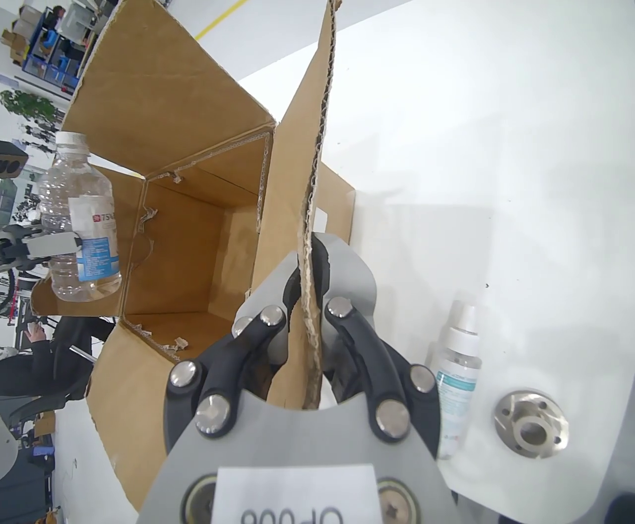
Input: Tell which is farther away: pixel (x=91, y=484) or pixel (x=384, y=323).
Output: Pixel (x=91, y=484) is deeper.
Input: Find the depth of pixel (x=426, y=392).
Output: Estimated at 6.5 cm.
Input: Estimate how far from the lens pixel (x=212, y=472) is.
Output: Close to 5.2 cm.
